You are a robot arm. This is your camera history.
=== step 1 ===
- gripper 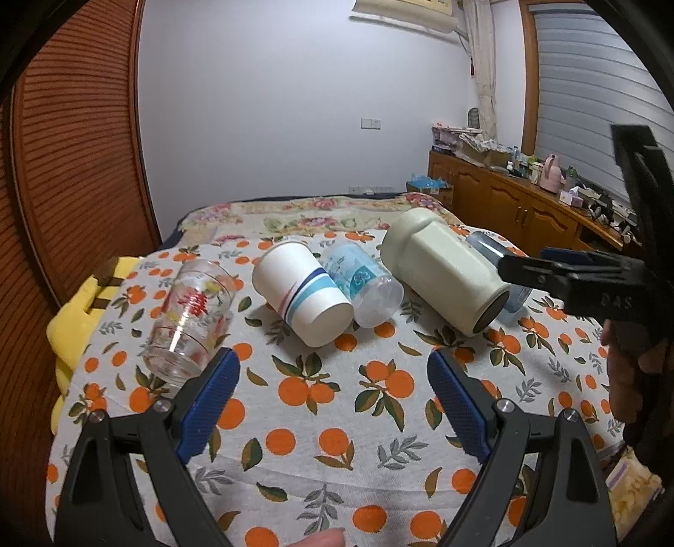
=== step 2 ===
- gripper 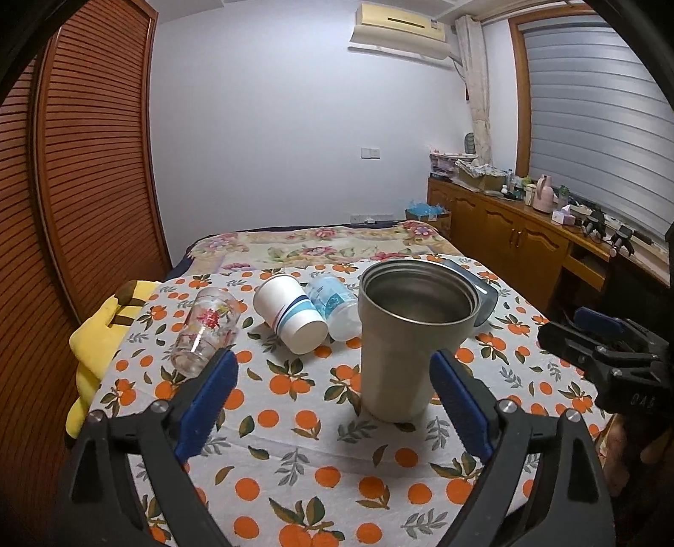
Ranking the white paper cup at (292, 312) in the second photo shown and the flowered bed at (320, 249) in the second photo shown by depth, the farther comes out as the flowered bed.
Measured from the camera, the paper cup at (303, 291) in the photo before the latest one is 208 mm away.
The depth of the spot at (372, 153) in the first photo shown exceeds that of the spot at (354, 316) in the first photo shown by 1831 mm.
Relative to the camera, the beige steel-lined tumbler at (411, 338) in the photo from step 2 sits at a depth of 149 mm.
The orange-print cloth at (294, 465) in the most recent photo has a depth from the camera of 173 mm.
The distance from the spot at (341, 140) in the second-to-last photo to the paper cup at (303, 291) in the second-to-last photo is 2059 mm.
